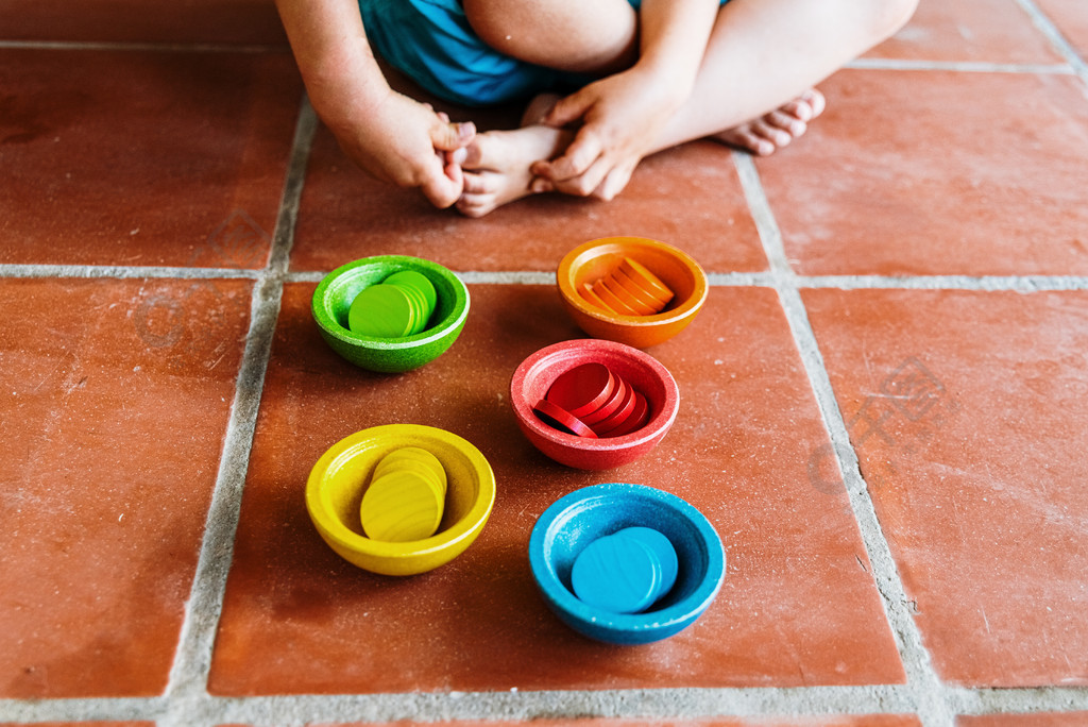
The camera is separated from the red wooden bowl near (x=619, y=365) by 690 millimetres.
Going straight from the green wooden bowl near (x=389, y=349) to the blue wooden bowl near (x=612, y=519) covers 145 millimetres.
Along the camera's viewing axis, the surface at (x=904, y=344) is 761 millimetres out.
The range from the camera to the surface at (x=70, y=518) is 634 millimetres.
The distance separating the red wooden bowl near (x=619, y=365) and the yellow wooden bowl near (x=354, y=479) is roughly 152 millimetres.
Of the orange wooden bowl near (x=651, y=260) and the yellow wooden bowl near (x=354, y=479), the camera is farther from the orange wooden bowl.
